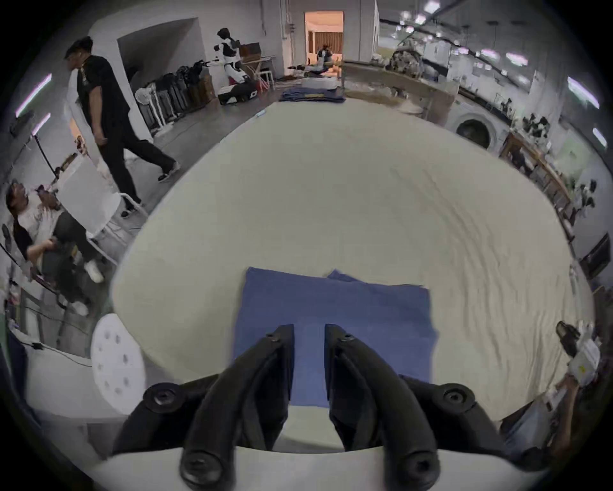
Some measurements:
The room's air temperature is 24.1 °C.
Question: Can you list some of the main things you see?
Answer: Folded cloth, table, two people, chair, black grippers

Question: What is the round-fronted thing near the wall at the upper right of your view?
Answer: It looks like a front-loading washing machine.

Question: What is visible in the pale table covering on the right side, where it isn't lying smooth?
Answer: Wrinkles

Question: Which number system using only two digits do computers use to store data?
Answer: Binary

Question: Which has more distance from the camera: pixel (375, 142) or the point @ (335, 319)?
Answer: Given the point @ (335, 319) and pixel (375, 142), the farther one from the lens is pixel (375, 142).

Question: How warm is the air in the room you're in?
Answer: 24.1 °C

